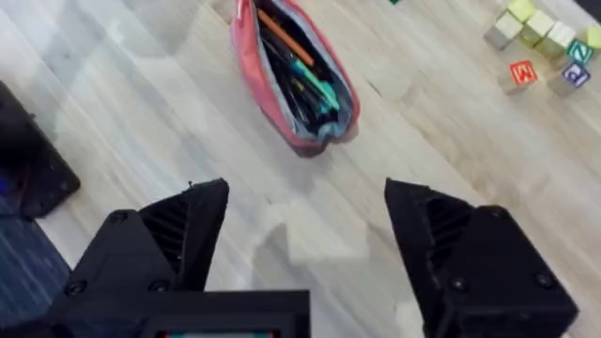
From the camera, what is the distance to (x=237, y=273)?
1.414 feet

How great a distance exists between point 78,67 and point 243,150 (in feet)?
0.871

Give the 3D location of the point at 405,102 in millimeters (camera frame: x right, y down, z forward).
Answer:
(139, -85, 475)

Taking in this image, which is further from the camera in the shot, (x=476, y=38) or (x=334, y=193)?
(x=476, y=38)

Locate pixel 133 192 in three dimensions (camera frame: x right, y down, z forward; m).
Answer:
(-0.224, 0.037, 0.450)

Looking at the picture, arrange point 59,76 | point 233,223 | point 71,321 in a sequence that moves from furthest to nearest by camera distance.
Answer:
point 59,76 → point 233,223 → point 71,321

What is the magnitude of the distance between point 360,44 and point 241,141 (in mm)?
218

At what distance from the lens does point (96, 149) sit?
18.15 inches

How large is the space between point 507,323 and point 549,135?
46.7 centimetres

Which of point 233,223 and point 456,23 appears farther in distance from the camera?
point 456,23

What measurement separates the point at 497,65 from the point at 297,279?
1.328 ft

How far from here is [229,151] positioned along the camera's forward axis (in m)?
0.461

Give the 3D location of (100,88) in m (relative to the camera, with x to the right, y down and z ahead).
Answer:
(-0.284, -0.105, 0.477)

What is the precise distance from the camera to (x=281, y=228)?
0.442 metres

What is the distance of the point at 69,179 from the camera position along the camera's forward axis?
0.444 meters

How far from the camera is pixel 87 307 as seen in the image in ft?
0.323

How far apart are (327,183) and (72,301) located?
14.41 inches

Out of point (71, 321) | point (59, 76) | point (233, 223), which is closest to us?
point (71, 321)

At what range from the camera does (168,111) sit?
47.1 cm

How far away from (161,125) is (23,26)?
25.6 cm

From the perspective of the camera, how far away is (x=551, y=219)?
17.54 inches

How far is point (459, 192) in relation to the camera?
1.480 ft

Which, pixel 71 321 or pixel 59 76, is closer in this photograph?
pixel 71 321
